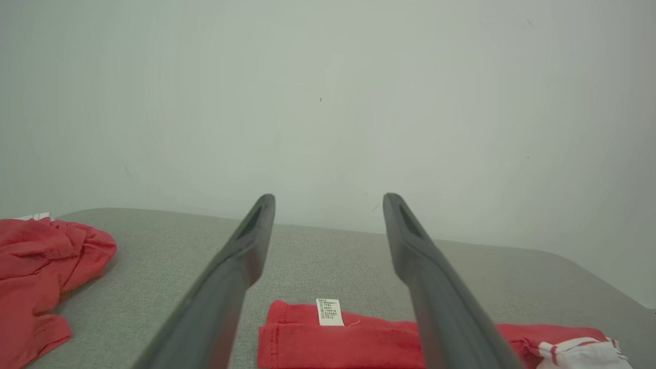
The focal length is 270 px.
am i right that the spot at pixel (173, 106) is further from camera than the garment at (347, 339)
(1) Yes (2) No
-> (1) Yes
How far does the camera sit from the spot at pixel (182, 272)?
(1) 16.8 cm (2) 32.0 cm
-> (2) 32.0 cm
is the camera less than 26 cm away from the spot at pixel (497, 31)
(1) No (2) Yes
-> (1) No
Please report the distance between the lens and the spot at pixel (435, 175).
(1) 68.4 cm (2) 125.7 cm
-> (1) 68.4 cm
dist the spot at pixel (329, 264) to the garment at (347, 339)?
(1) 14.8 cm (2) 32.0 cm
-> (1) 14.8 cm
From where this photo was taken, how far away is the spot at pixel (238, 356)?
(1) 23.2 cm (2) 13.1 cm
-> (1) 23.2 cm
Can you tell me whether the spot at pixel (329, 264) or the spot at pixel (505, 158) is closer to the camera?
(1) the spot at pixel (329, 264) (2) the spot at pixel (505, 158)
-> (1) the spot at pixel (329, 264)
